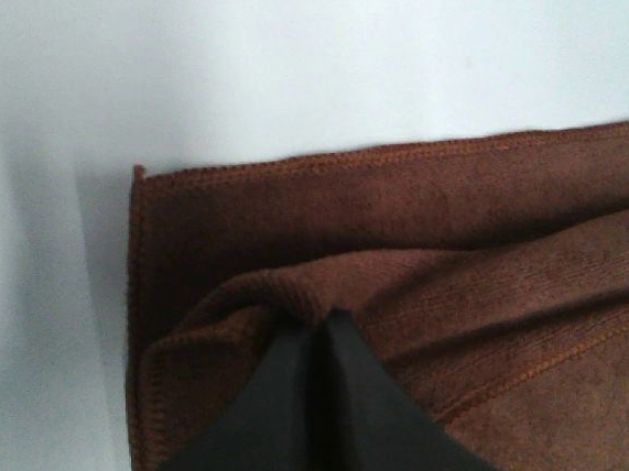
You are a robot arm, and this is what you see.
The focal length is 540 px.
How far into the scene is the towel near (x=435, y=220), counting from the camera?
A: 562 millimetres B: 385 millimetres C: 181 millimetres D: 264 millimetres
C
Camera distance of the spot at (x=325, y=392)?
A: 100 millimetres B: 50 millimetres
A
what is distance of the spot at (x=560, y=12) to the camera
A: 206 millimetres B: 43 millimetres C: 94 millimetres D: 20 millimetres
A
